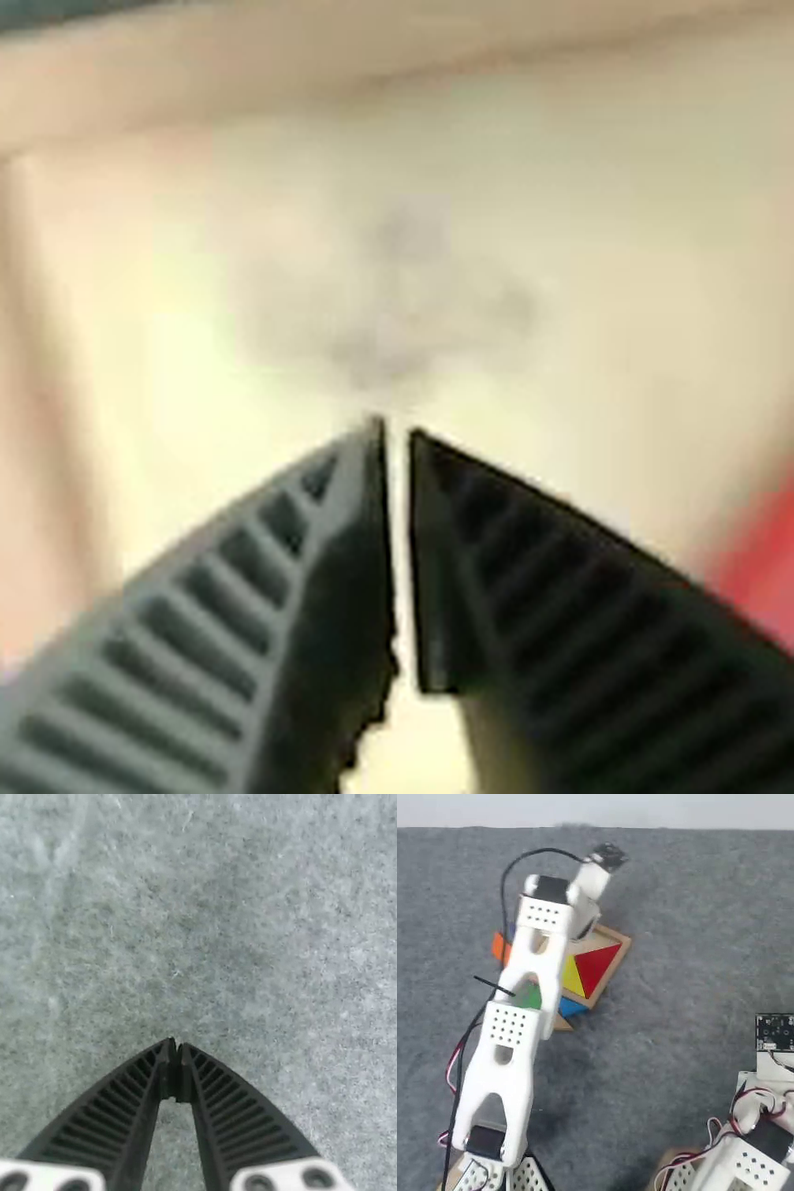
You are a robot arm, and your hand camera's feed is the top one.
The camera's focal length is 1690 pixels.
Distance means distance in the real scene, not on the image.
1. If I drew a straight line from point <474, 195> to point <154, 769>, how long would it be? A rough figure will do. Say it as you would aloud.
nine centimetres
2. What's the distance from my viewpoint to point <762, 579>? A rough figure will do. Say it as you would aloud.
eighteen centimetres
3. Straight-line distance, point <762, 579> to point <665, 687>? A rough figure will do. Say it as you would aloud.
nine centimetres
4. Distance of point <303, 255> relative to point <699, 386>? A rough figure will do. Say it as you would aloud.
four centimetres
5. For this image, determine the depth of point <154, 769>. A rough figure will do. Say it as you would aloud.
nine centimetres
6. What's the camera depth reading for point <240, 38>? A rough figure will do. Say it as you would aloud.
seventeen centimetres
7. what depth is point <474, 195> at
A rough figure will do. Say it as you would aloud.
seventeen centimetres
